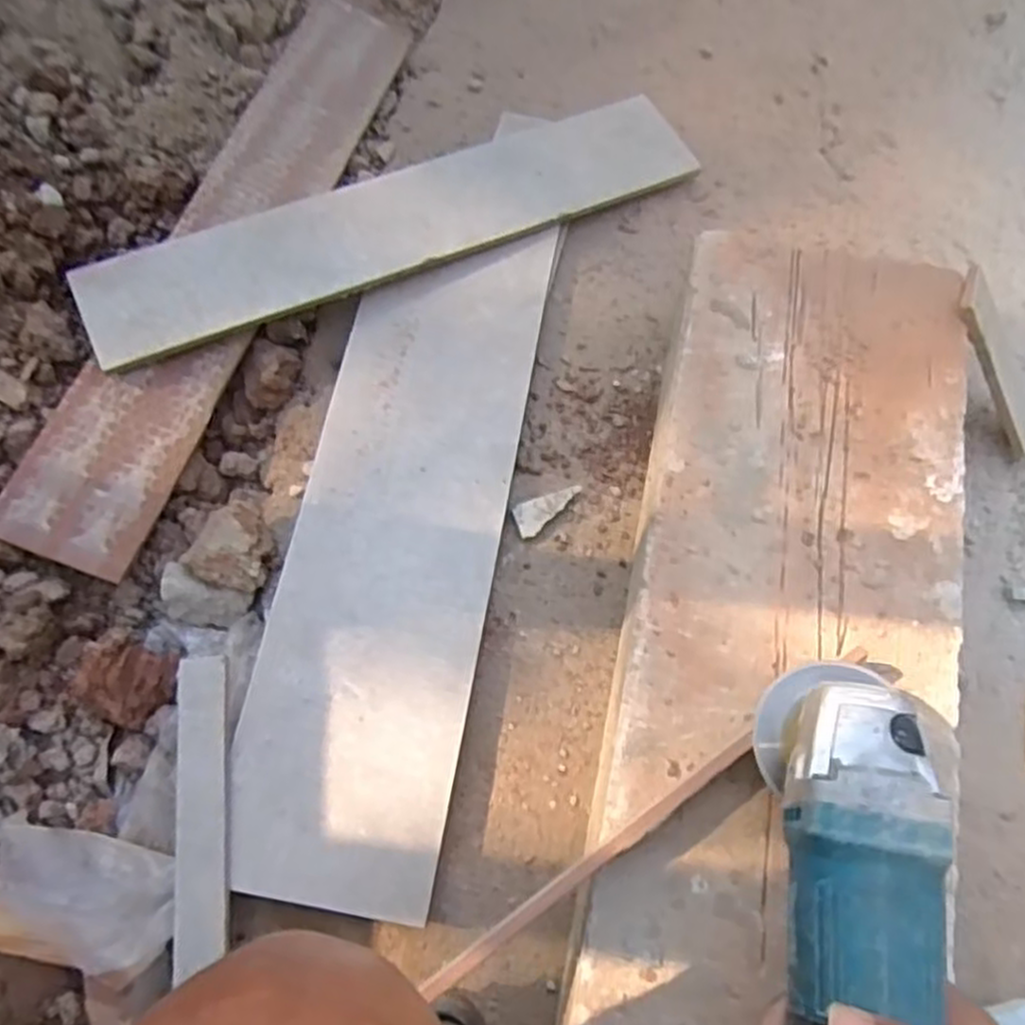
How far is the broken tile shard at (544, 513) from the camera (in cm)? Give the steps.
Opposite edges: (511, 516), (582, 489)
Real size ~ 6.0 cm
Size in pixels = sqrt((582 - 511)**2 + (516 - 489)**2) = 76 px
Focal length ~ 750 px
Distance = focal length * real size / size in pixels = 750 * 6.0 / 76 = 59.2 cm
